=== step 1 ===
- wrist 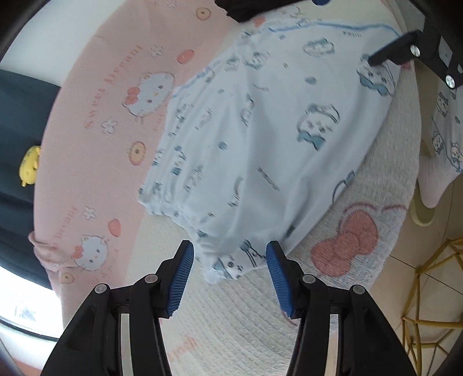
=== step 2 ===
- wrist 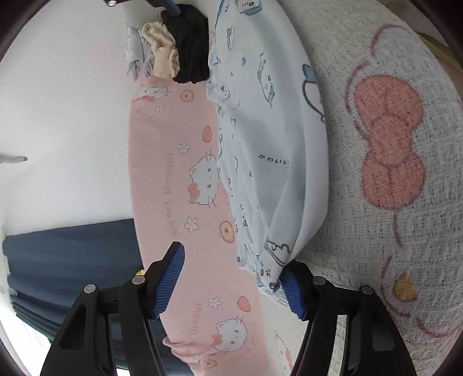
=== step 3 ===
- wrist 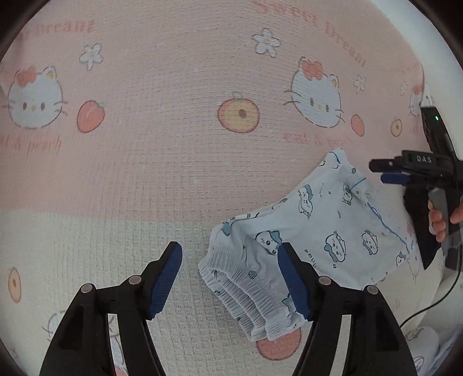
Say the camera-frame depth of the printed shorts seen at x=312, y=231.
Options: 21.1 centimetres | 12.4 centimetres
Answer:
21.1 centimetres
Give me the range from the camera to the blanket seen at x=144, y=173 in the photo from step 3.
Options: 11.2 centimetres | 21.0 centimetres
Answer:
21.0 centimetres
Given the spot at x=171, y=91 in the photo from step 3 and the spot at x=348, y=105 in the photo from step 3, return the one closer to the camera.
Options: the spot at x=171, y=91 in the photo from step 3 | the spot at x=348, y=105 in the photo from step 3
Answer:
the spot at x=171, y=91 in the photo from step 3
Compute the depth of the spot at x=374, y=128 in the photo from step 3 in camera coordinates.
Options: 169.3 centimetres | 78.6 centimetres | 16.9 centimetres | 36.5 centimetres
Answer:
36.5 centimetres
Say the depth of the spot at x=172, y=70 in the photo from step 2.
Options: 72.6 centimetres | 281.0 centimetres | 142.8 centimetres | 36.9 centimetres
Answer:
36.9 centimetres
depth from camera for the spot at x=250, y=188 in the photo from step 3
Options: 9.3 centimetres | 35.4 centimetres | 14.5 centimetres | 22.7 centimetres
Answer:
22.7 centimetres
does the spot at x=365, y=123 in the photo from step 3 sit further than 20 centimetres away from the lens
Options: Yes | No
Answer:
Yes
